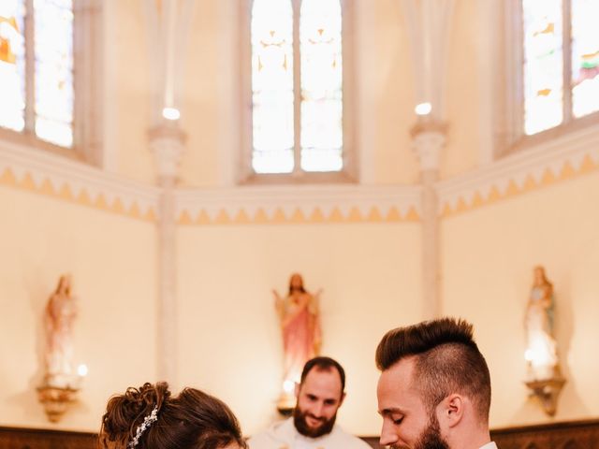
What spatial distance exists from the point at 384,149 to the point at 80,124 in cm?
403

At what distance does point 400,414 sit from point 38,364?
9670 millimetres

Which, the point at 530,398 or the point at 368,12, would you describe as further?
the point at 368,12

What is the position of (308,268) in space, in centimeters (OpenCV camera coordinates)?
(12, 58, 1380)

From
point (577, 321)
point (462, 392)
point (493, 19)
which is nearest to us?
point (462, 392)

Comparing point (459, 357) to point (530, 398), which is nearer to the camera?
point (459, 357)

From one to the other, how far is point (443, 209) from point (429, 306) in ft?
4.19

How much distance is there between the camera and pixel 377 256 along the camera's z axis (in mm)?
13789

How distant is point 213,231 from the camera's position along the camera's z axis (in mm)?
13992

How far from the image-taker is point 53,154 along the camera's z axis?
12.9m

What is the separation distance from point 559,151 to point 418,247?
235 cm

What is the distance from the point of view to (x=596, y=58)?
41.5 ft

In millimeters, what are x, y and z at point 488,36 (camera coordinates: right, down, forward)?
(2470, -2470, 13797)

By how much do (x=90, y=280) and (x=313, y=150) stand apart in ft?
12.0

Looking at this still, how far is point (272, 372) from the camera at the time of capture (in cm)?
1348

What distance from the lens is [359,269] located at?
13773mm

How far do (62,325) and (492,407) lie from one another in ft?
17.0

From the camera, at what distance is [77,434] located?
1173 centimetres

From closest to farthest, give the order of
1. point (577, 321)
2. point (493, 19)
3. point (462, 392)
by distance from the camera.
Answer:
point (462, 392), point (577, 321), point (493, 19)

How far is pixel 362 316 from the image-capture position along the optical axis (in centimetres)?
1359

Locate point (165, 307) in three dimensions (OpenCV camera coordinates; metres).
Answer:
(-1.74, 1.07, 13.64)

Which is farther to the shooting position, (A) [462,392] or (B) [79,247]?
(B) [79,247]

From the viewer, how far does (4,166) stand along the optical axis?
39.9 ft
